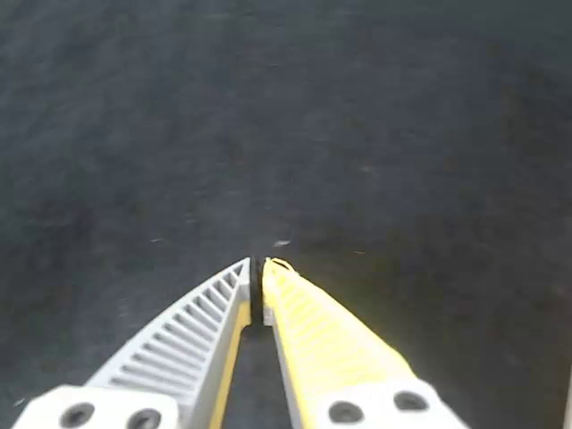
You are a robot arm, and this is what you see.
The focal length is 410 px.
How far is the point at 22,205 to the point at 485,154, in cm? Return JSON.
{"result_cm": 17.7}

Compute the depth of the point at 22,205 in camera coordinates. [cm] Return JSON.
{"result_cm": 15.9}

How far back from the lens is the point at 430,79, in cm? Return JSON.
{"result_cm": 15.4}

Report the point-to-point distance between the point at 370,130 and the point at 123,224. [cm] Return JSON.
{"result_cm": 10.0}

